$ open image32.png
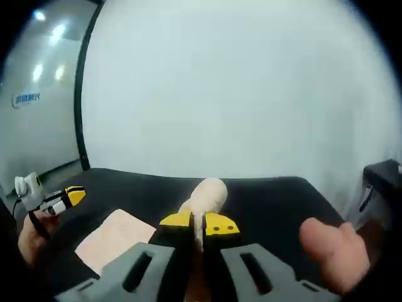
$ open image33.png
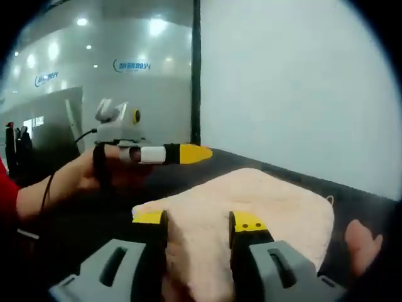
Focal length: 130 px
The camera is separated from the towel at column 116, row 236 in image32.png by 8.3 in.
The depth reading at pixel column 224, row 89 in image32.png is 16.7 in.
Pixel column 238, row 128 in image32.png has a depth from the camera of 17.7 in.
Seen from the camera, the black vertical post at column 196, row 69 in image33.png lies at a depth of 30.8 in.
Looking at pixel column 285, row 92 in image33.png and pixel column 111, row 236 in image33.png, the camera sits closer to pixel column 111, row 236 in image33.png.
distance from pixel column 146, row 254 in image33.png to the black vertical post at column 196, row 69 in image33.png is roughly 37.6 in
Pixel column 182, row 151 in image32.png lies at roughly 20.8 in from the camera.
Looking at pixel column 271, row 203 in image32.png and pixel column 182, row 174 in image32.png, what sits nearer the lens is pixel column 271, row 203 in image32.png.
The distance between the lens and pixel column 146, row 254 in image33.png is 1.9 in.
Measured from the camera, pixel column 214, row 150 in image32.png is 19.4 in away.
